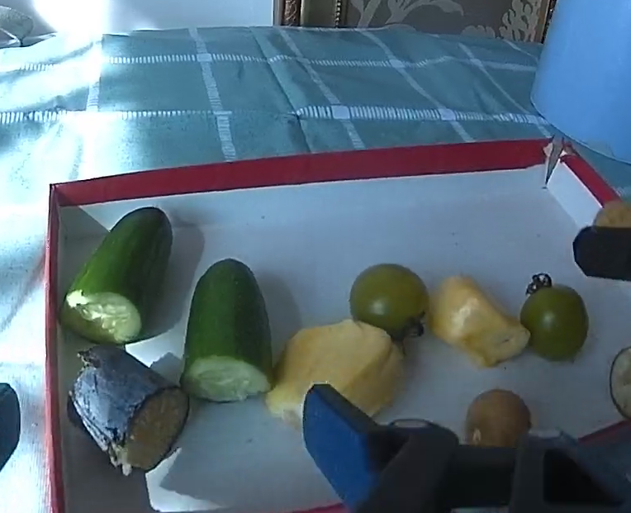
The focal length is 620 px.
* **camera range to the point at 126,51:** 19.5 in
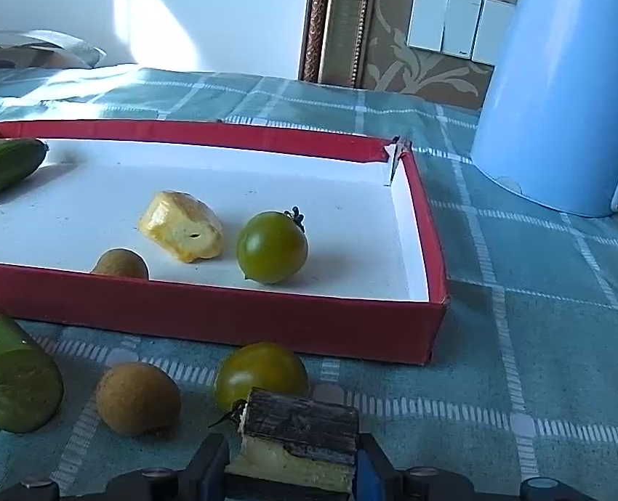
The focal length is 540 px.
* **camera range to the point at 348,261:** 12.0 in
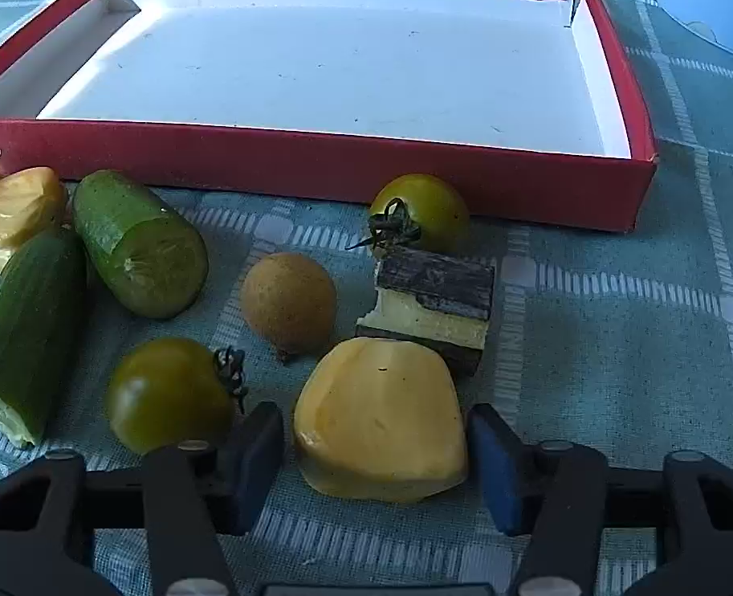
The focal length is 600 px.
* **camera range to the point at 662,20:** 14.6 in
